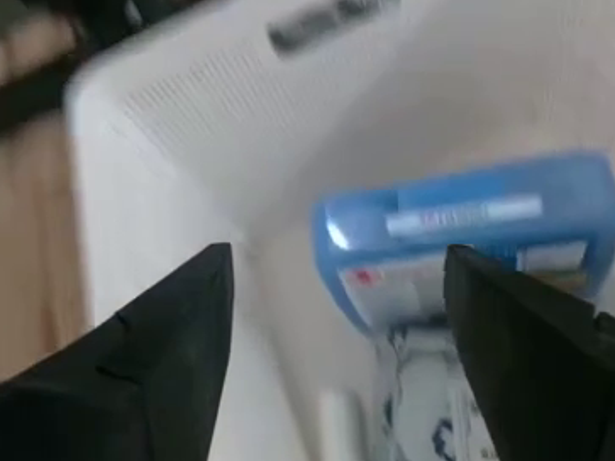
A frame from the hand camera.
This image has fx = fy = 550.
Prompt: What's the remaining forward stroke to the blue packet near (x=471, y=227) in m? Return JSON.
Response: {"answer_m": 0.142}

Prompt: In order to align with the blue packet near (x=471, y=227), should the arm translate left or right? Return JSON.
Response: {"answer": "right"}

